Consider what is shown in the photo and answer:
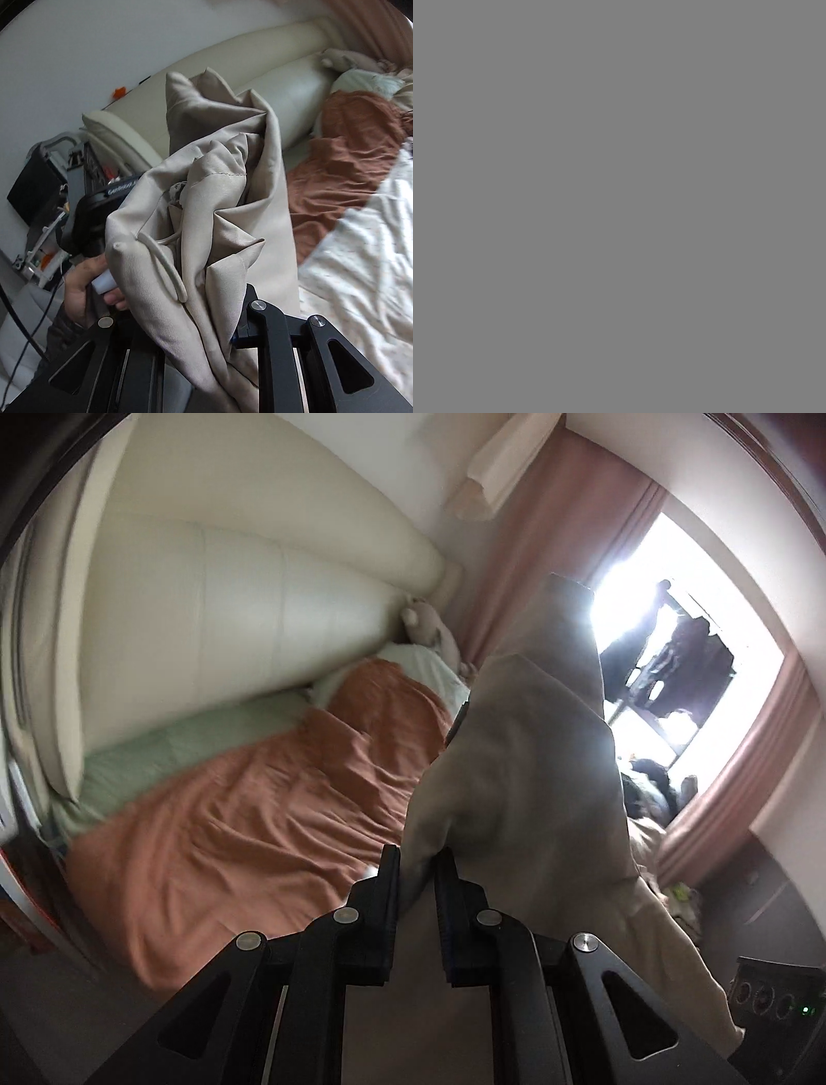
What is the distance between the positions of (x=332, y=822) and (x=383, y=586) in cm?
85.1

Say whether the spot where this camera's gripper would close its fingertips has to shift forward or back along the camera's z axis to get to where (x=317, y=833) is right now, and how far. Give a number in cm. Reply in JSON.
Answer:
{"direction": "forward", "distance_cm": 41.8}

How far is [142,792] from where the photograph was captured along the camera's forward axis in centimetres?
37.9

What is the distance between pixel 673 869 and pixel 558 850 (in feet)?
7.08

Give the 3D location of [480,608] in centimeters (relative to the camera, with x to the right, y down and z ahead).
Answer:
(35.3, -85.9, 148.7)

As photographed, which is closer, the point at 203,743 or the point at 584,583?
the point at 203,743

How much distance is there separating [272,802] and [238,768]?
107 mm

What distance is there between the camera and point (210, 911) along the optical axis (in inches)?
12.76

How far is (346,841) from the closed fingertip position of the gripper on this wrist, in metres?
0.47

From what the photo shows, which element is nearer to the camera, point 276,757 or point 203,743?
point 203,743

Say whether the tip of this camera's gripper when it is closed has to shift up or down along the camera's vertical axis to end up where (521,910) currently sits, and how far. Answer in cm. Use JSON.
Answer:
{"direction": "down", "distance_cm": 2.2}

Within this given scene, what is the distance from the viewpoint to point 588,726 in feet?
0.44

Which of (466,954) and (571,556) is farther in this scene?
(571,556)

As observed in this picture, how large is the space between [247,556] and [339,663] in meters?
0.53

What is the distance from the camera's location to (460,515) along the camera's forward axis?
3.694ft

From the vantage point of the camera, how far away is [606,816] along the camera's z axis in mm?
129

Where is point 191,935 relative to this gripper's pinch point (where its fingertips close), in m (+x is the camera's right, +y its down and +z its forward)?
(-0.274, 0.166, 0.153)

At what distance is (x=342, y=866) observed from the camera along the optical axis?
0.50m

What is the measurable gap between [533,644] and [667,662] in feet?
8.01

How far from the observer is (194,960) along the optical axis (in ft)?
0.85

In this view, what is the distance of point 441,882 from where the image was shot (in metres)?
0.10

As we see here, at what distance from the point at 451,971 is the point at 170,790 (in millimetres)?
546

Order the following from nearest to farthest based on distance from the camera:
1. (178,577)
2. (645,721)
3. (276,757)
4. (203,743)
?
(178,577) < (203,743) < (276,757) < (645,721)

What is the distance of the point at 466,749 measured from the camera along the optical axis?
0.12 metres

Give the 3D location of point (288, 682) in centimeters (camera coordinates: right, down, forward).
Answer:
(-33.4, -24.0, 78.0)

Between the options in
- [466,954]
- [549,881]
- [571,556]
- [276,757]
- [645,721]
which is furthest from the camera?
[645,721]

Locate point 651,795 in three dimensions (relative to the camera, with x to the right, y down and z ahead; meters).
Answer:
(1.556, 0.143, 1.652)
